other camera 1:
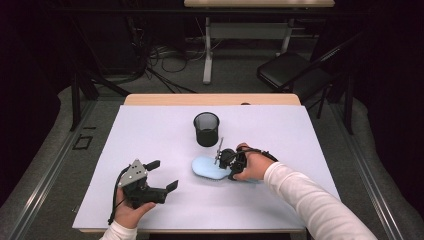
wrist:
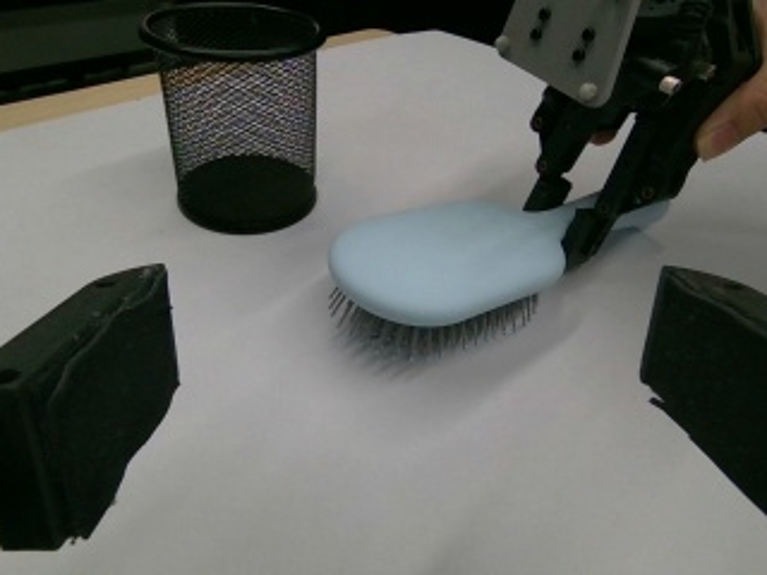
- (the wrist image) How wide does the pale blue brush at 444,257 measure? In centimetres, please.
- 7.3 centimeters
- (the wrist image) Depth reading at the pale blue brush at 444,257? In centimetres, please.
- 22.7 centimeters
